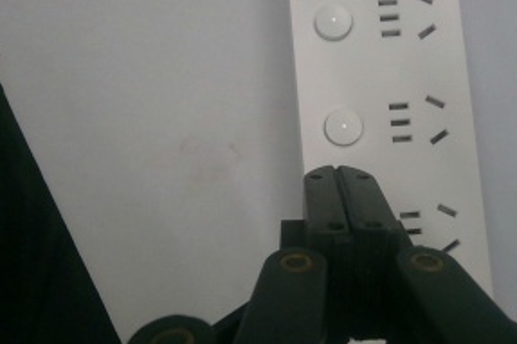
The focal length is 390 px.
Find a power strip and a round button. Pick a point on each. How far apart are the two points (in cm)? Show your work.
Power strip: at (379, 53), depth ≈ 15.4 cm
Round button: at (332, 17), depth ≈ 15.4 cm
Offset across the image ≈ 2.3 cm
Depth offset = 15.4 − 15.4 = 0.0 cm
Straight-line distance = √(offset across the image² + depth offset²) = √(2.3² + 0.0²) = 2.3 cm
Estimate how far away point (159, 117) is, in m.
0.185
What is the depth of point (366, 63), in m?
0.153
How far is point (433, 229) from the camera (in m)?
0.148
